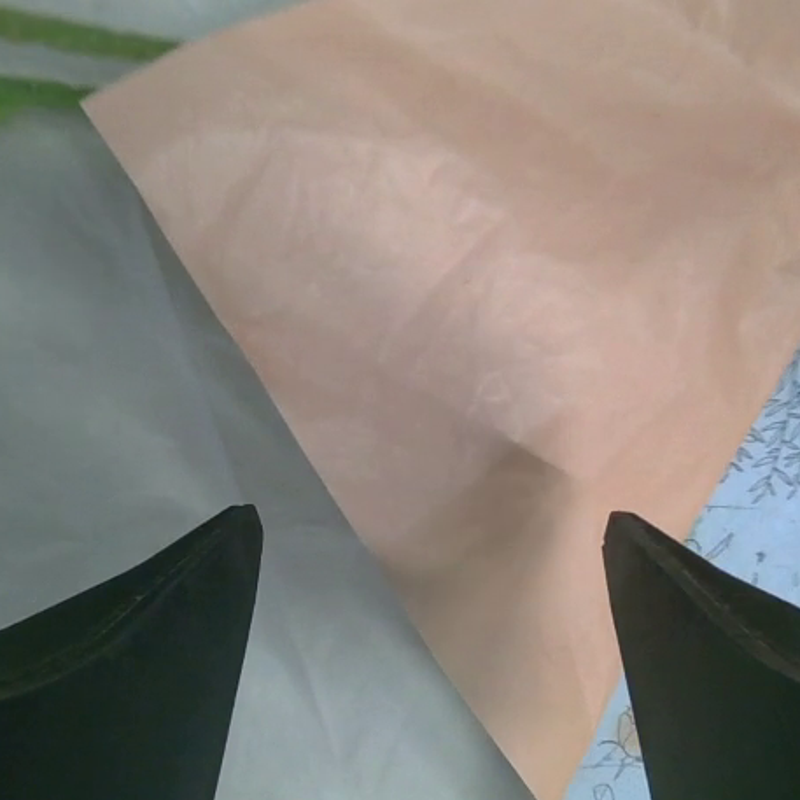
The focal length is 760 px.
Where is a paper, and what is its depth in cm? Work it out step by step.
Location: (512, 205)
Edges: (183, 48), (767, 393)
Span in pixels = √((767 − 183)² + (393 − 48)²) = 678 px
True span ≈ 15.8 cm
Depth = focal length × true span / span in pixels = 760 × 15.8 / 678 = 17.7 cm
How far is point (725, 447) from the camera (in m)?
0.200
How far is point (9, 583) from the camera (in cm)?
17.7
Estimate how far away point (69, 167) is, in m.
0.156
